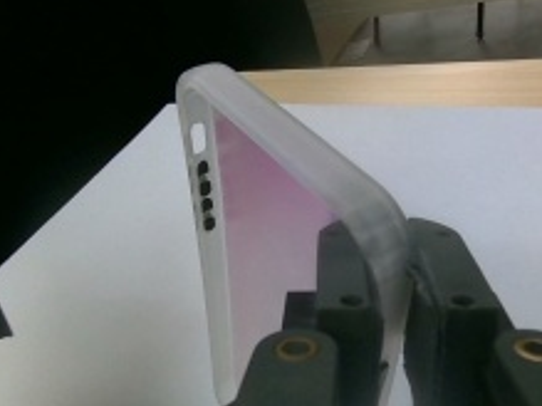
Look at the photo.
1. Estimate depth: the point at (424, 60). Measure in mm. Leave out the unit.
1884
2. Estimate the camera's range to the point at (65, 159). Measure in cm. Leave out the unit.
112.3
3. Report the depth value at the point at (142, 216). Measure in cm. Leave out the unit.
50.0
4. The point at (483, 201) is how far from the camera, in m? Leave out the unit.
0.339
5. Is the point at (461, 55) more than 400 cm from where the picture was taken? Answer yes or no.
no
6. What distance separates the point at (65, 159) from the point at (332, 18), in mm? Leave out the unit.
1008
